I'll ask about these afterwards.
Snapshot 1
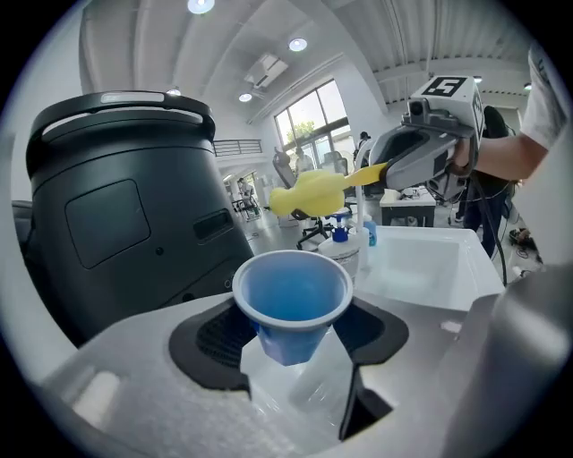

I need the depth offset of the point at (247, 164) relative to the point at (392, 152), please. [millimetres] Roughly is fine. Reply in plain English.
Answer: The additional distance from the camera to the point at (247, 164), beyond the point at (392, 152), is 5812 millimetres.
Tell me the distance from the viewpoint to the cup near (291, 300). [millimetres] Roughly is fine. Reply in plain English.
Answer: The z-distance from the camera to the cup near (291, 300) is 101 millimetres.
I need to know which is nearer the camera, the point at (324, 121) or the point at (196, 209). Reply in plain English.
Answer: Between the point at (196, 209) and the point at (324, 121), the nearer to the camera turns out to be the point at (196, 209).
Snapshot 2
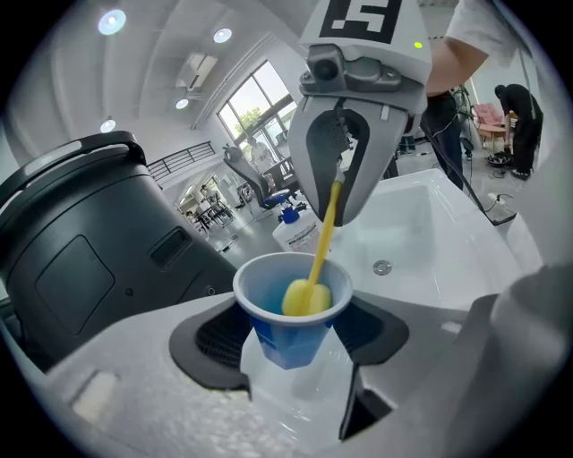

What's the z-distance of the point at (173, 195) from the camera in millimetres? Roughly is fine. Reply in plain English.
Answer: From where the picture was taken, the point at (173, 195) is about 4552 millimetres away.
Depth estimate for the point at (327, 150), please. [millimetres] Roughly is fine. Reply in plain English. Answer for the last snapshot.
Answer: Measured from the camera, the point at (327, 150) is 120 millimetres away.
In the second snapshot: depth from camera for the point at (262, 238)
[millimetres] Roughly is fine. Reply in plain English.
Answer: The scene depth at the point at (262, 238) is 1948 millimetres.
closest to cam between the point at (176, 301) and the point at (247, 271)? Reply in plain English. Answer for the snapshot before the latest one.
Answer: Measured from the camera, the closer of the point at (176, 301) and the point at (247, 271) is the point at (247, 271).
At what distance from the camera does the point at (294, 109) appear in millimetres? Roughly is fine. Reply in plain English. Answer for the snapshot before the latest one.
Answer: The point at (294, 109) appears at a camera distance of 4743 millimetres.
